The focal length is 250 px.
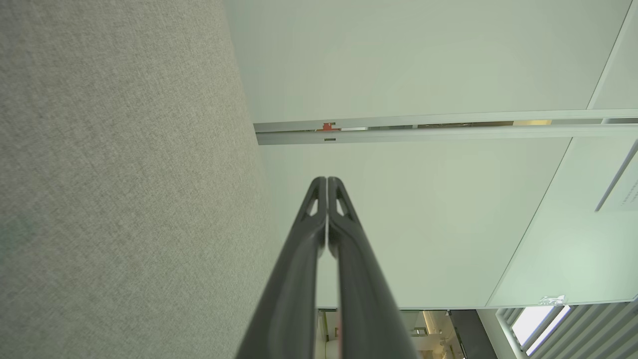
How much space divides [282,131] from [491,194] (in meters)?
0.714

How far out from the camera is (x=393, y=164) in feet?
2.572

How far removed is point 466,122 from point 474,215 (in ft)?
1.151

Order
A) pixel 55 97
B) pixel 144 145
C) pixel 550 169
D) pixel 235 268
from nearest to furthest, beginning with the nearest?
pixel 55 97 → pixel 144 145 → pixel 235 268 → pixel 550 169

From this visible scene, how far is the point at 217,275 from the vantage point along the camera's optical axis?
0.890 ft

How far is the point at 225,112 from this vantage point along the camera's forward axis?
30.1cm

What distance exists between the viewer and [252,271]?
36.6 cm

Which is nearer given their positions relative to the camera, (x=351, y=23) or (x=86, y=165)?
(x=86, y=165)

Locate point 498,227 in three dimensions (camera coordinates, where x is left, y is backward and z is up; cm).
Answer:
(-64.9, -85.6, -19.8)

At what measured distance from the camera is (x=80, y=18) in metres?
0.134

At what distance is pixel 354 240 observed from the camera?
0.074 meters

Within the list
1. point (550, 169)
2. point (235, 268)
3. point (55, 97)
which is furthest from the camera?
point (550, 169)

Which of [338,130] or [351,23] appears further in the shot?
[338,130]

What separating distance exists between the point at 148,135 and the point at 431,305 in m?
1.317

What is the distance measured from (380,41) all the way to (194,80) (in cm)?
52.3

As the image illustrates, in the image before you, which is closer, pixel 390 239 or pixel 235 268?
pixel 235 268

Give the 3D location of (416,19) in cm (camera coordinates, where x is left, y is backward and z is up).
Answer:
(-23.9, -58.0, 37.2)

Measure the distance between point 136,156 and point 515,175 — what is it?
94.7 cm

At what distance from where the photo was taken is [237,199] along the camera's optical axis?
325 mm

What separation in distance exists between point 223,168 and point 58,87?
17.6 centimetres

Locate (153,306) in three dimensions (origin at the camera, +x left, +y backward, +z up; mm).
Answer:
(128, -184, -104)

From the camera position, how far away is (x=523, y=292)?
101.1cm

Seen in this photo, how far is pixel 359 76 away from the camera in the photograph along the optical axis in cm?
65.7
